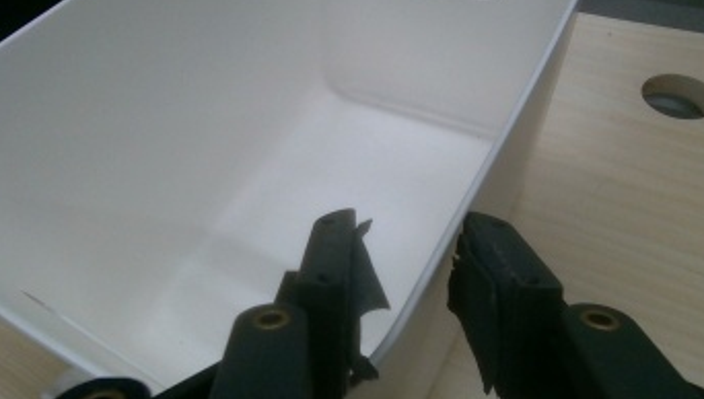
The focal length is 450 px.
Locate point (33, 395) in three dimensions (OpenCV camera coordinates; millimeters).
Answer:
(-171, 106, 241)

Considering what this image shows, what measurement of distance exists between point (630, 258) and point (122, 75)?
28.9 cm

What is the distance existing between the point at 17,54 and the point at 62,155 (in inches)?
1.82

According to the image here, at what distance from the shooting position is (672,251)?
9.54 inches

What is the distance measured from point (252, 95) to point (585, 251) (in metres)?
0.23

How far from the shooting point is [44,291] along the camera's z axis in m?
0.22

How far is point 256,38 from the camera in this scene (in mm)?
289

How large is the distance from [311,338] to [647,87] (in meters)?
0.36

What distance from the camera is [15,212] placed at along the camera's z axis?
208 mm

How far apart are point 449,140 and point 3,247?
0.25m

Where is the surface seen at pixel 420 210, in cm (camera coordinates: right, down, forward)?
(4.3, 0.7, 27.5)

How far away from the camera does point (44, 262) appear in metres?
0.22

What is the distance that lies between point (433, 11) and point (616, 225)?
0.17 m

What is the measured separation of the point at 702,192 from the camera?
26.3 centimetres

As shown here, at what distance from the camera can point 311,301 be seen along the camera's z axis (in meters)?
0.07

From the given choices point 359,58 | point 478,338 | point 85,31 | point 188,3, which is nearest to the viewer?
point 478,338

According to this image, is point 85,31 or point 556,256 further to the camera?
point 556,256

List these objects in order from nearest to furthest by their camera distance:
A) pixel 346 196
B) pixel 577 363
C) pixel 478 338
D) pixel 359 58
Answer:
pixel 577 363 < pixel 478 338 < pixel 346 196 < pixel 359 58

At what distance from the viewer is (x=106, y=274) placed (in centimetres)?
24.2

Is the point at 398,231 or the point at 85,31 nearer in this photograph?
the point at 85,31

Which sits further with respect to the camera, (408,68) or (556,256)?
(408,68)

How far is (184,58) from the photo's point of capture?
0.26 metres

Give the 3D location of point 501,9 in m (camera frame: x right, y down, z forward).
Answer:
(0.085, -0.108, 0.255)
